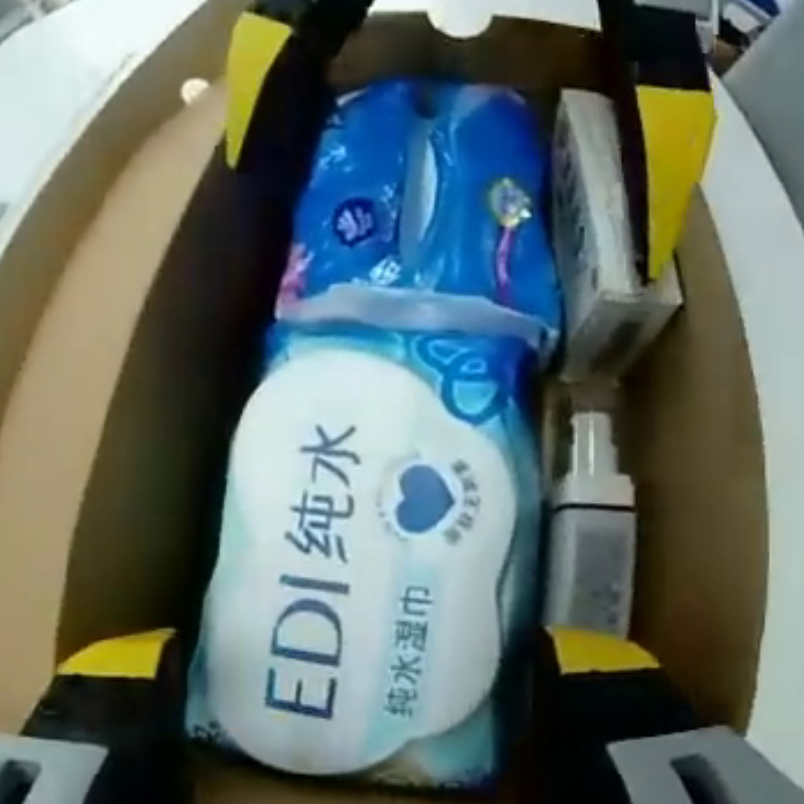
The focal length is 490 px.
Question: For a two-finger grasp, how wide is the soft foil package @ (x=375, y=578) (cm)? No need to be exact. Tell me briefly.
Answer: The soft foil package @ (x=375, y=578) measures 8 cm across.

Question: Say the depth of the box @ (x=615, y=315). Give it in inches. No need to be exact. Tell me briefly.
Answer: The distance from the camera to the box @ (x=615, y=315) is 5 in.

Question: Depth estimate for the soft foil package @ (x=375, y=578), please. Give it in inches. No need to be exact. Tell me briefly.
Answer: The estimated depth of the soft foil package @ (x=375, y=578) from the camera is 4 in.

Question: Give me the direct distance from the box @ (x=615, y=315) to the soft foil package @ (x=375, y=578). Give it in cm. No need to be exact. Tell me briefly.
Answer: The distance of the box @ (x=615, y=315) from the soft foil package @ (x=375, y=578) is about 11 cm.

